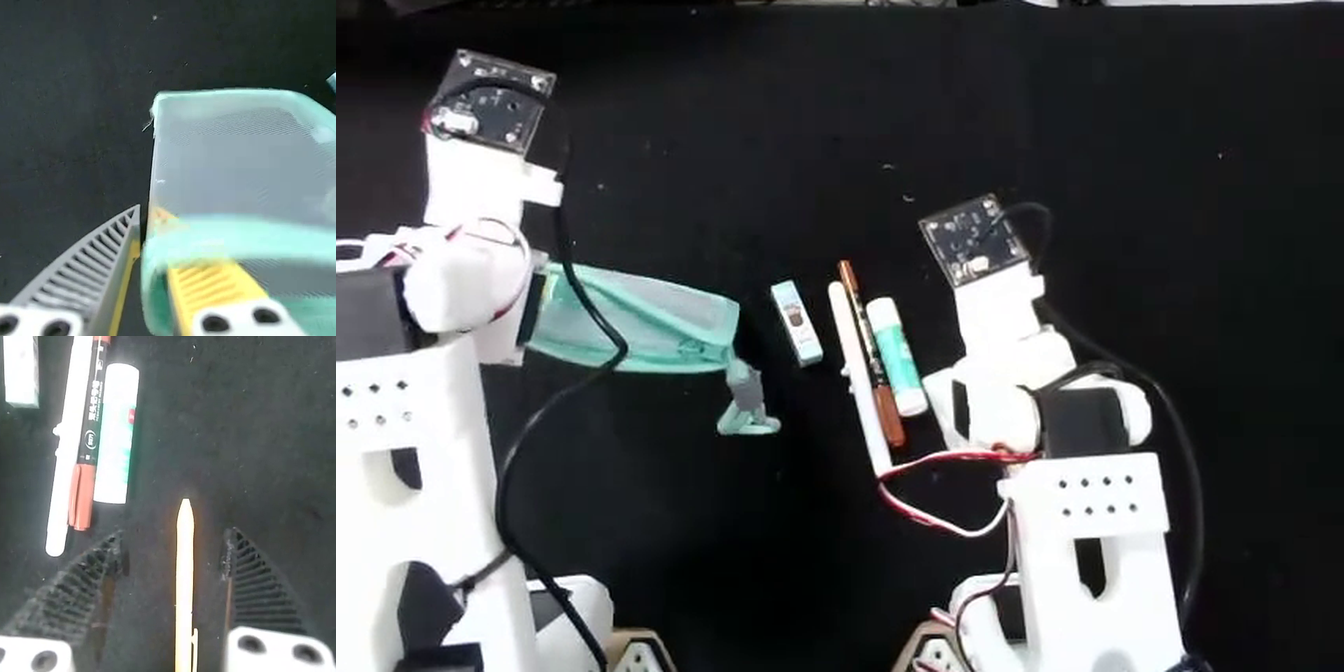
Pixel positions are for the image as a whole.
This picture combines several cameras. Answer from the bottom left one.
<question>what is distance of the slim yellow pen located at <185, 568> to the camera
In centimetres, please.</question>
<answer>20.6 cm</answer>
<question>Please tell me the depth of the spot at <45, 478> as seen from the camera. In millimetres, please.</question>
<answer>196 mm</answer>
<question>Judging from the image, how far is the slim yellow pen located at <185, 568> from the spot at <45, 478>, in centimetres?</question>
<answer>10.5 cm</answer>
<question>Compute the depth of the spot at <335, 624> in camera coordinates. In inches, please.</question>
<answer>9.1 in</answer>
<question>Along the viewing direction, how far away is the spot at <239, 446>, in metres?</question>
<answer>0.214 m</answer>
